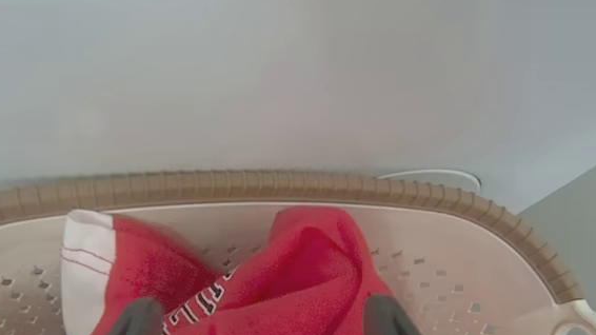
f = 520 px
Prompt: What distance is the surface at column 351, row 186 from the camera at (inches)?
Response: 10.1

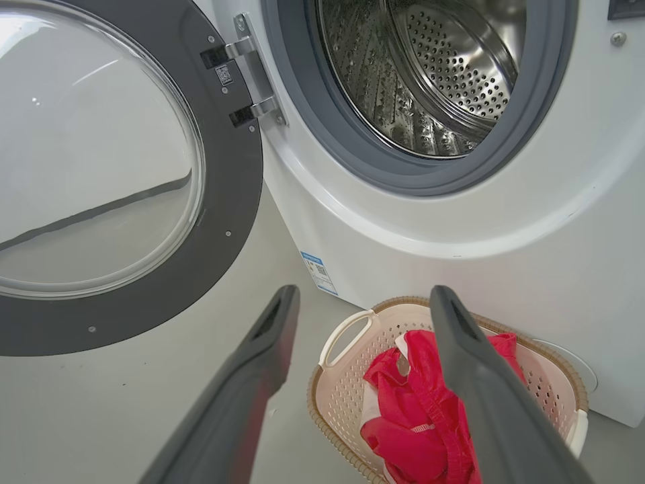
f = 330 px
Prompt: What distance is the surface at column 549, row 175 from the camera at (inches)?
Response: 11.5

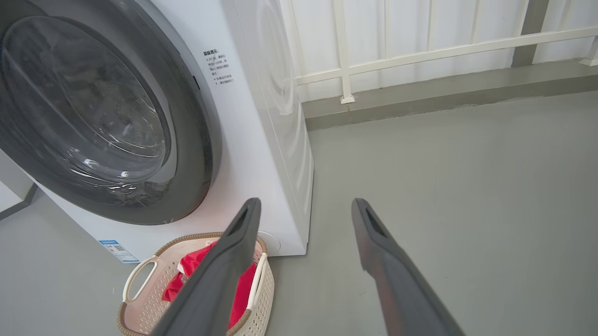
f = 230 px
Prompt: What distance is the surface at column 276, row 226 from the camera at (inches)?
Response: 22.1

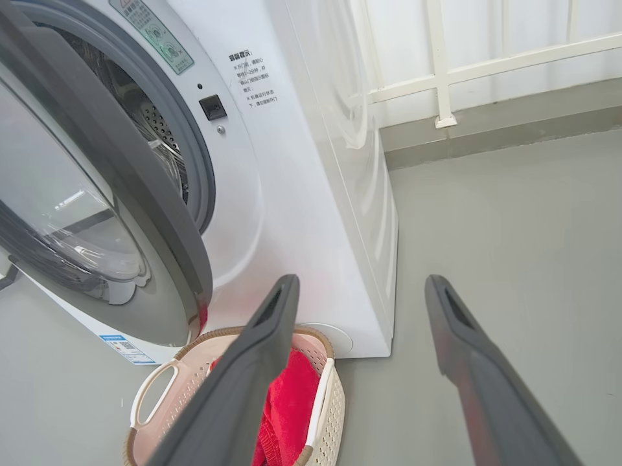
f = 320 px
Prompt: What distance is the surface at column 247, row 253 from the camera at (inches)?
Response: 18.8

